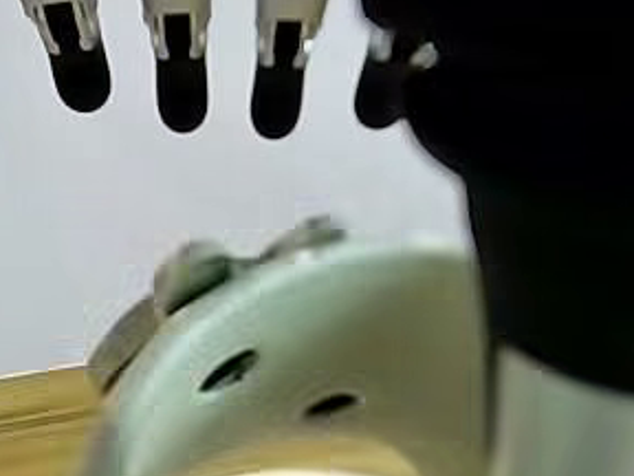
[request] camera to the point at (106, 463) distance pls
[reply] It's about 10.5 cm away.
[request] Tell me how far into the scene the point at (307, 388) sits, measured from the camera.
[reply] Looks like 11.1 cm.
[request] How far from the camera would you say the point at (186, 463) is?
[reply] Roughly 10.8 cm.
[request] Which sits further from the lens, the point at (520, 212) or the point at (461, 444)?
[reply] The point at (461, 444) is more distant.
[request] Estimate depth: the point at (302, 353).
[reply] About 11.3 cm.
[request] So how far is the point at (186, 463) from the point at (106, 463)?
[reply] It's about 1.2 cm.
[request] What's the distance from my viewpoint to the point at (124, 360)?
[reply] Roughly 10.5 cm from the viewpoint.
